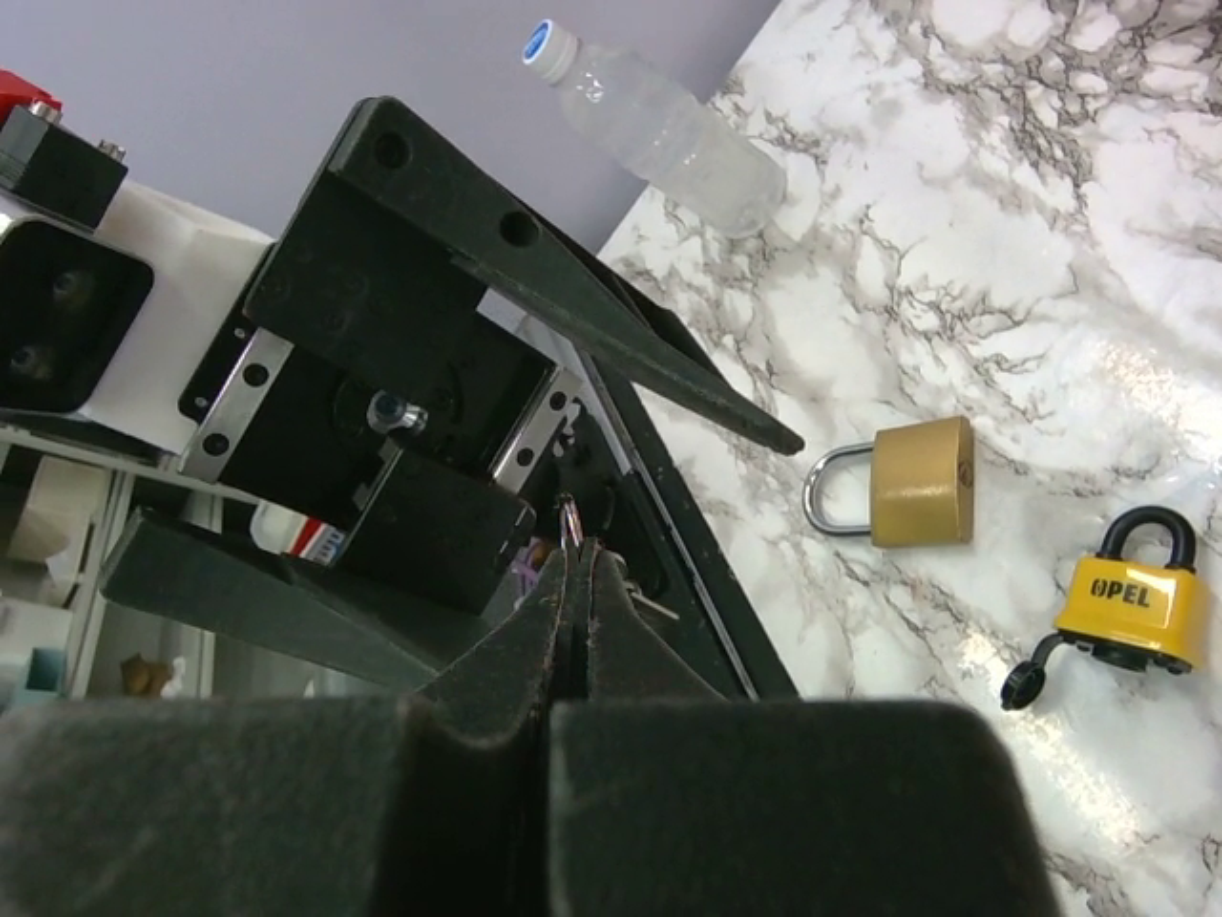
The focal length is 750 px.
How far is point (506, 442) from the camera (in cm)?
22.9
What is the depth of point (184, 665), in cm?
221.8
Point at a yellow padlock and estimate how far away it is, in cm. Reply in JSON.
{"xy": [1135, 616], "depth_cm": 29.2}
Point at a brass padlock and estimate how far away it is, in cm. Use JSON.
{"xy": [923, 467], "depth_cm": 38.7}
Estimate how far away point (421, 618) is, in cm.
20.1
